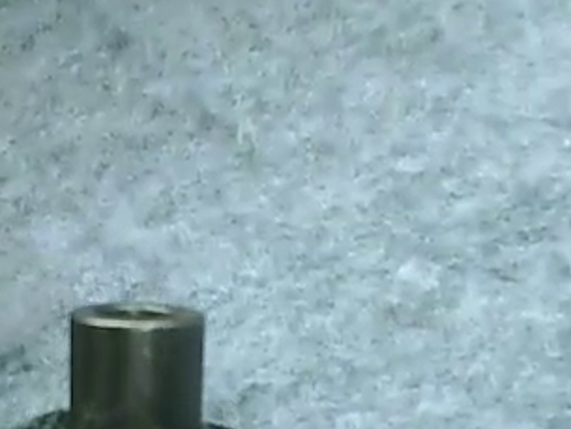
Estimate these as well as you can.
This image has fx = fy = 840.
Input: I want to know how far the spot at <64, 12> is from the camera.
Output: 0.249 meters.
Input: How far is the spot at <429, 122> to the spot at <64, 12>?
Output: 0.114 meters.
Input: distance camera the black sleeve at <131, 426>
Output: 0.102 meters.
